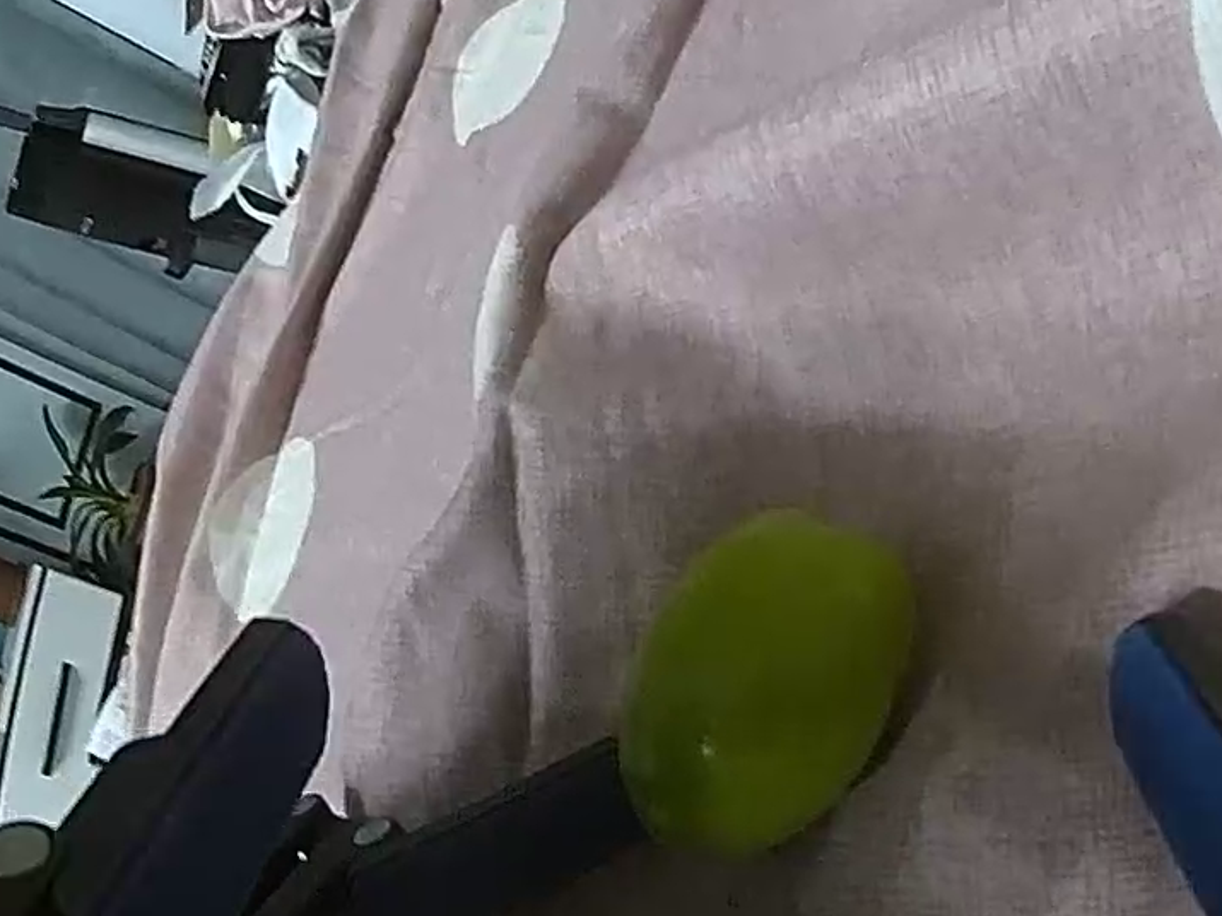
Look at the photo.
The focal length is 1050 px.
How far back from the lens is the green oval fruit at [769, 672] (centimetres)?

12.4 cm.

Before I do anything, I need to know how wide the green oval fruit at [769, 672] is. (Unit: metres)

0.033 m.

